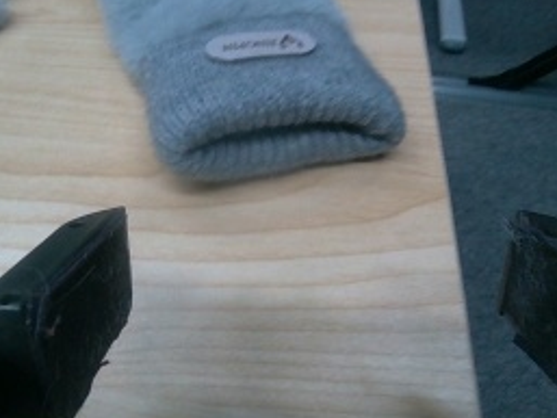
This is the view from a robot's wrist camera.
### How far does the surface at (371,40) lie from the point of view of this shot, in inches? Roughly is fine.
9in

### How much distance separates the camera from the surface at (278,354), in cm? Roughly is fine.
12cm

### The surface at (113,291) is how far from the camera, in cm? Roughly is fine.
9cm

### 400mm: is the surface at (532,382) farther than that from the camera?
yes

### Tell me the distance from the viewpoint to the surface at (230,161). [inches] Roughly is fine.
6in

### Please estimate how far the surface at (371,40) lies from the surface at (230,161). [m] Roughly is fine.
0.12m

